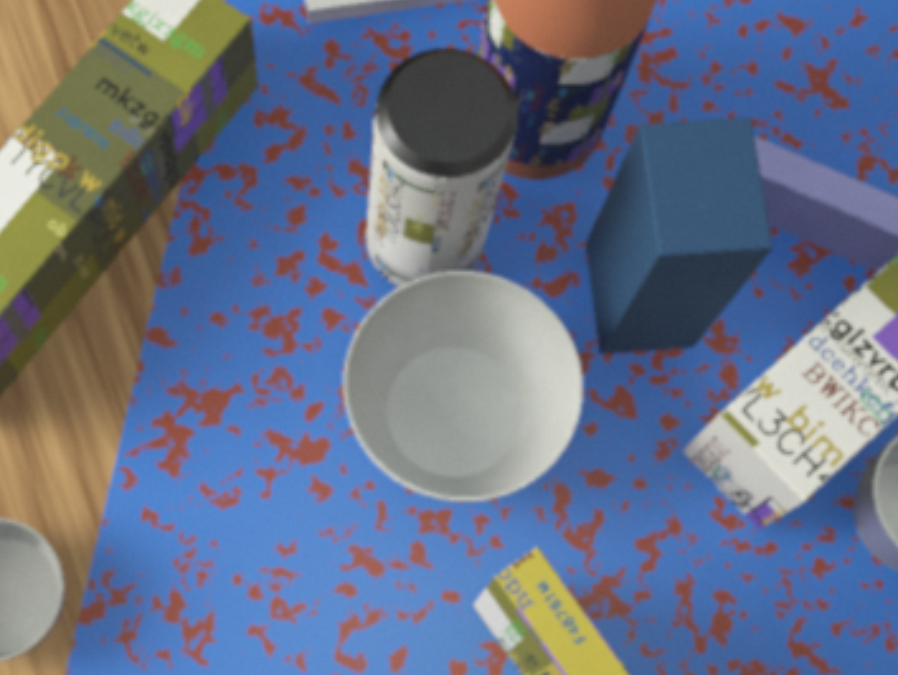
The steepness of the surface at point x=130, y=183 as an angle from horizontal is 89°.
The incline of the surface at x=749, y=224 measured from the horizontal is 0°.
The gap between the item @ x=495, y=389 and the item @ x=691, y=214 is 2.2 centimeters.
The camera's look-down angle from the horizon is 71°.
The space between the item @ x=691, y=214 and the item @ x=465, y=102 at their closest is 4.7 centimeters.
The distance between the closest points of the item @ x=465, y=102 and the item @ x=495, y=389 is 0.6 centimeters.
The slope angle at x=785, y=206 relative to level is 90°.
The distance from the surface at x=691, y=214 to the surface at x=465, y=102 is 9.3 centimeters.
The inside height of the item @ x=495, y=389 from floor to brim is 4.4 centimeters.
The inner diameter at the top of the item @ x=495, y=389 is 9.6 centimeters.
